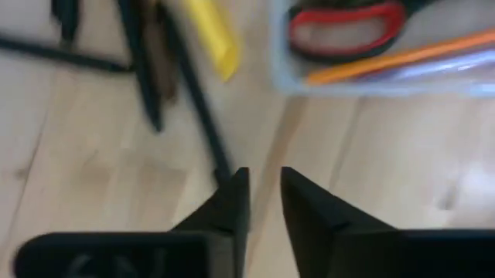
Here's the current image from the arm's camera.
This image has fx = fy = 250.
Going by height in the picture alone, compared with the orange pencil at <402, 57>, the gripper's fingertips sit lower.
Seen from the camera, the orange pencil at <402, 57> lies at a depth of 152 millimeters.
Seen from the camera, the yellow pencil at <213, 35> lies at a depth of 144 millimeters.
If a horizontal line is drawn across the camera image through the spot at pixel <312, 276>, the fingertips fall above it.
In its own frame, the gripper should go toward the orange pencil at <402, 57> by 85 millimeters to the right and 49 millimeters up.
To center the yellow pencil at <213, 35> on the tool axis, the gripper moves 29 millimeters to the left and 61 millimeters up.
